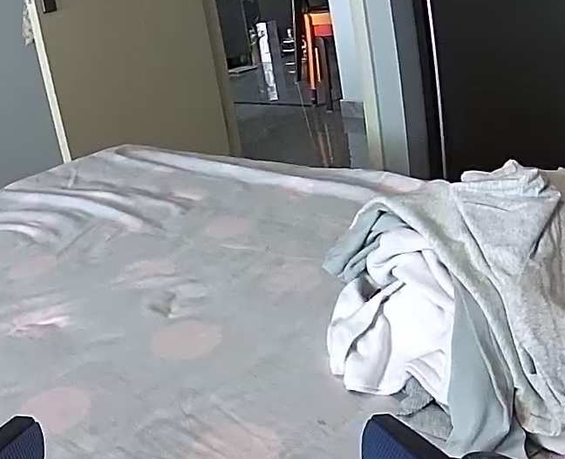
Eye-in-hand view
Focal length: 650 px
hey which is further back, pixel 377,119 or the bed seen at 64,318 That's pixel 377,119.
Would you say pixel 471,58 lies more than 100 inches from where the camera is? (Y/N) N
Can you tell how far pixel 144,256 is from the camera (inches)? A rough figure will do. 33 inches or so.
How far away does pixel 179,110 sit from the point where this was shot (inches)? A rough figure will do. 93 inches from the camera.
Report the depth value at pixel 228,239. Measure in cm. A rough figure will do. 85 centimeters or so.
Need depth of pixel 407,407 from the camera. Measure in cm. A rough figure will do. Somewhere near 47 centimeters.
